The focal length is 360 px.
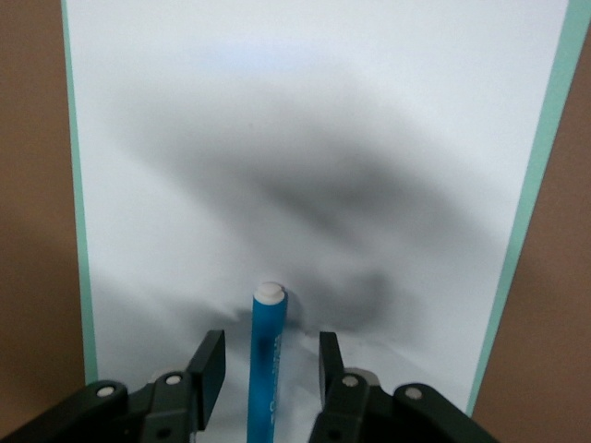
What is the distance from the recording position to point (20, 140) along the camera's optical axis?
0.590ft

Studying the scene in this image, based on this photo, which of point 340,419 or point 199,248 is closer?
point 340,419

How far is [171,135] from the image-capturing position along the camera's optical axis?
17.0 centimetres

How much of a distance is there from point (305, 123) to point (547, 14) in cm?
10.5

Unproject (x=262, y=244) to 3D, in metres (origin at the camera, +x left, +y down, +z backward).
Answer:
(0.017, 0.010, -0.178)

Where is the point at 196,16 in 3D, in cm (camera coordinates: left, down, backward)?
(4.4, -9.1, -15.5)

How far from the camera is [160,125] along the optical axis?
0.169 metres

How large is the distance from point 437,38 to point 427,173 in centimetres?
5.6

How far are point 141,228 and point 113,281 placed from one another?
3.7 cm

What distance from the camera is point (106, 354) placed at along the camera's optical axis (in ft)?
0.680

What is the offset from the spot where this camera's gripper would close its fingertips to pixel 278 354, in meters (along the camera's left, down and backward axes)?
(-0.001, 0.007, -0.016)

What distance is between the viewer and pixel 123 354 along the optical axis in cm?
20.6

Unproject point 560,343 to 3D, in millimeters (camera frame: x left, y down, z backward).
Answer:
(-131, 60, -176)

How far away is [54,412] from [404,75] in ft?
0.557

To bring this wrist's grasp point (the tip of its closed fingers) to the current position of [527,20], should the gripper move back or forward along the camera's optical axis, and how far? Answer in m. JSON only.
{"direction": "back", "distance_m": 0.022}

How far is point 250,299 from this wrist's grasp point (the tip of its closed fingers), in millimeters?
34

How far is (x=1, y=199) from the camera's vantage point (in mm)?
190

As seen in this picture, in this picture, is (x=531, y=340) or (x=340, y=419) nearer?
(x=340, y=419)

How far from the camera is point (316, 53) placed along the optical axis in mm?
153

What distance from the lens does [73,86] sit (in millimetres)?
169

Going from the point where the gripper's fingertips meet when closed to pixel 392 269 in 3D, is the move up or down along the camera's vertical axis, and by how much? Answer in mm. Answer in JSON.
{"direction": "up", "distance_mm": 37}

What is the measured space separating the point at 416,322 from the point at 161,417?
0.131 meters

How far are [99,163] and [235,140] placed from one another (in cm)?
7.2

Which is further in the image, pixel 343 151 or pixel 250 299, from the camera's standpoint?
pixel 250 299

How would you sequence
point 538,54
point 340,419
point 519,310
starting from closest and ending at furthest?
point 340,419 → point 538,54 → point 519,310

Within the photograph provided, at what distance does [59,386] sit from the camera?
0.716 feet

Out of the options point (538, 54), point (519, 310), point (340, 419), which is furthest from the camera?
point (519, 310)
